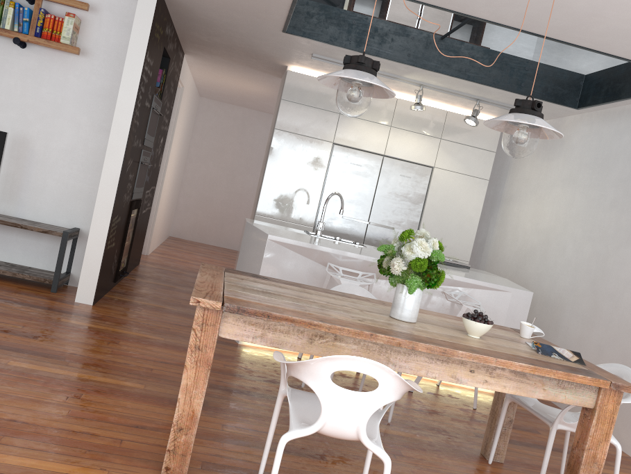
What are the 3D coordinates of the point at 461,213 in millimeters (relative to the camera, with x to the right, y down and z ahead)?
(1584, -253, 6730)

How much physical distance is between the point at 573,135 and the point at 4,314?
4972 millimetres

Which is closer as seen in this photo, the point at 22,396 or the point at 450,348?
the point at 450,348

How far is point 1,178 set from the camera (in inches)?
202

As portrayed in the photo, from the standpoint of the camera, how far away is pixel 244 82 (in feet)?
26.7

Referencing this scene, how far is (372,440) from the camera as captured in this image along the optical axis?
88.9 inches

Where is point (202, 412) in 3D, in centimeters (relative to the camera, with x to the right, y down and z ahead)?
(-58, 90, 317)

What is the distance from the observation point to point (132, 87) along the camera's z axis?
470 centimetres

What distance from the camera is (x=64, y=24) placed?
4.91m

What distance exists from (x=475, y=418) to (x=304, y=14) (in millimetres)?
3417

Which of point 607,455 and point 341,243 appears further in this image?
point 341,243

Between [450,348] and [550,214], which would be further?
[550,214]

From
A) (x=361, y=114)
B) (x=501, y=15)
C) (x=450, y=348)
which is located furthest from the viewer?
(x=501, y=15)

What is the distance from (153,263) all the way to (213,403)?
14.5 feet

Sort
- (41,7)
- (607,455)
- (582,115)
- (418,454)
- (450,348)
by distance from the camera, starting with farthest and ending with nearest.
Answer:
1. (582,115)
2. (41,7)
3. (607,455)
4. (418,454)
5. (450,348)

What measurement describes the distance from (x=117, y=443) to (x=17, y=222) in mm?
2930

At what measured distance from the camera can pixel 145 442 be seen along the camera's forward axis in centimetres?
269

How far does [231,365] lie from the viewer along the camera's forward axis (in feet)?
13.5

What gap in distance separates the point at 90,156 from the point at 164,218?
393 cm

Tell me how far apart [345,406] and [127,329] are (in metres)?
2.62

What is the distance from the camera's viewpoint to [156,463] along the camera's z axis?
8.28 ft

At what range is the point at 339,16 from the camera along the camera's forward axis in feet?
16.9

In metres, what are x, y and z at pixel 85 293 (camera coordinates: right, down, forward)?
(-1.81, 0.44, 4.80)
